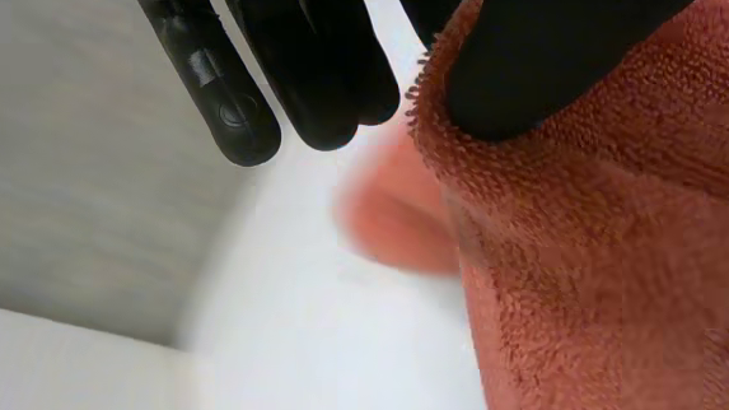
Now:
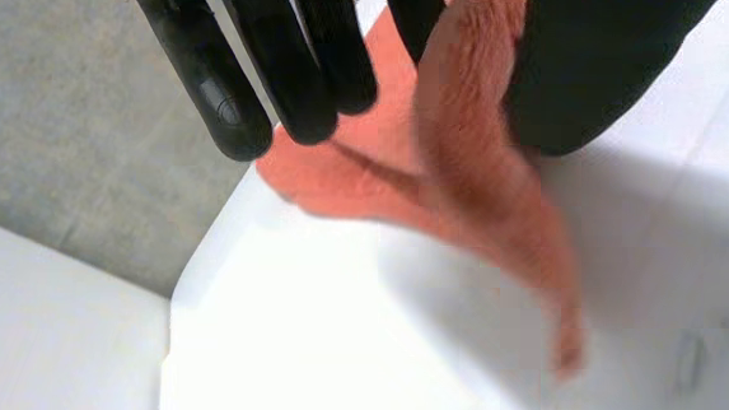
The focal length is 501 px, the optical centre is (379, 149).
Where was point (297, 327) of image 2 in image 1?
[324, 402]
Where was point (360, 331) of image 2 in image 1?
out of view
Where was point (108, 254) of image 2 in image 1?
[109, 313]
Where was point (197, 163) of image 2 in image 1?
[187, 210]
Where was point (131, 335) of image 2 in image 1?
[147, 399]
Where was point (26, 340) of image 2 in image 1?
out of view
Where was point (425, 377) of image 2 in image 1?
out of view
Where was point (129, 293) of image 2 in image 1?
[136, 351]
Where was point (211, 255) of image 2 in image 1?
[215, 304]
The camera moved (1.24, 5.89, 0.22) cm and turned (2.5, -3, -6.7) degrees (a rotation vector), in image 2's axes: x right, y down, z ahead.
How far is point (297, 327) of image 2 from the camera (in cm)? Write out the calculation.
In image 1: (324, 402)
Lens distortion: small
Without the rotation = (324, 402) rotated by (-2.5, 3, 6.7) degrees = (319, 422)
Shift in y = 422 - 327 = 95 px
Pixels from centre = 422 - 149 = 273 px
Depth = (focal length * move down - pixels from centre * move ahead) / shift = (501 * 5.89 - 273 * 0.22) / 95 = (2950.89 - 60.06) / 95 = 2890.83 / 95 = 30.4 cm
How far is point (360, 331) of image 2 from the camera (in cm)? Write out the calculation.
In image 1: out of view, so can't triangulate
Depth ~ 24.8 cm
